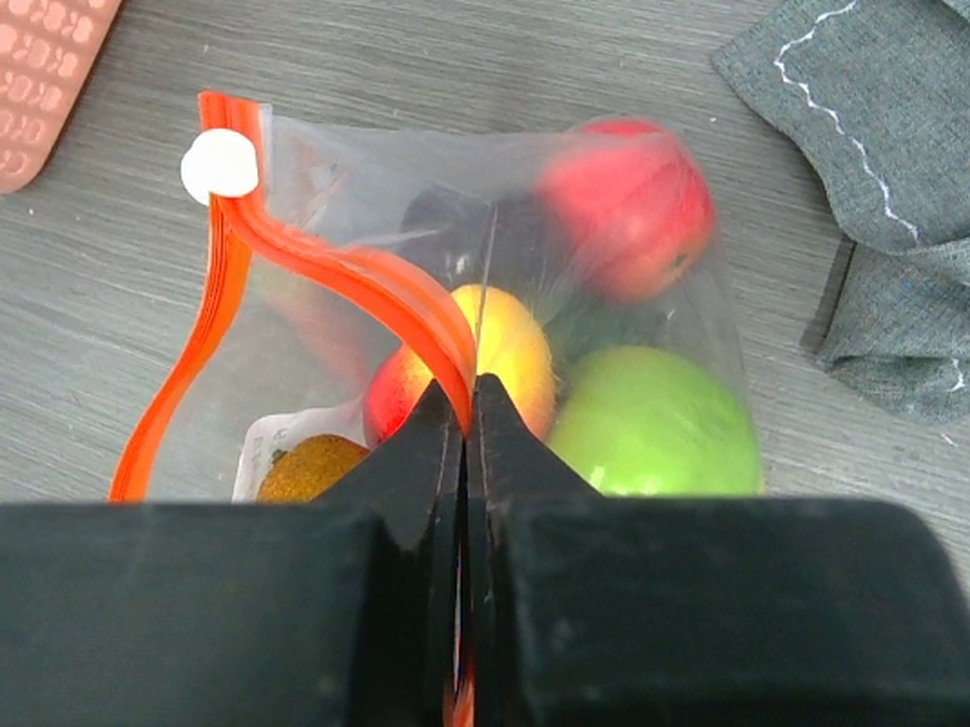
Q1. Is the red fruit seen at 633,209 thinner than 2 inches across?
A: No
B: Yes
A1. A

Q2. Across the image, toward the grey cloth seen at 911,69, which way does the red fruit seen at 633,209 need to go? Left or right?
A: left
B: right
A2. B

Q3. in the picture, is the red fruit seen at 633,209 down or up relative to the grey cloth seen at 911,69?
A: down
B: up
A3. A

